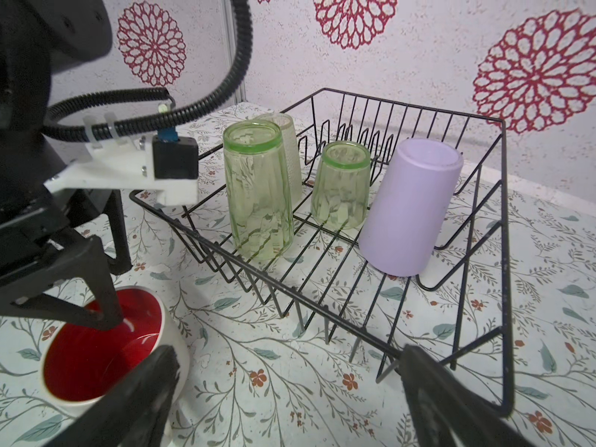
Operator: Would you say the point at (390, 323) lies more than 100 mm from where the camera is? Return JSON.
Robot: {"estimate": true}
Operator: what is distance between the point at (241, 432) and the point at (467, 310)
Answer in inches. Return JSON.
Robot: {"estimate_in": 10.7}
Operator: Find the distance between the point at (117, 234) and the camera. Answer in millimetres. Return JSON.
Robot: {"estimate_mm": 226}
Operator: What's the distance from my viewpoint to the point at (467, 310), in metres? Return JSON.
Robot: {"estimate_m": 0.303}
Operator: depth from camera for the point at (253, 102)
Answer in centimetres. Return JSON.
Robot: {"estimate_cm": 84.6}
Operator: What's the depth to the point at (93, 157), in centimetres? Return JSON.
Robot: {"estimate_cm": 15.0}
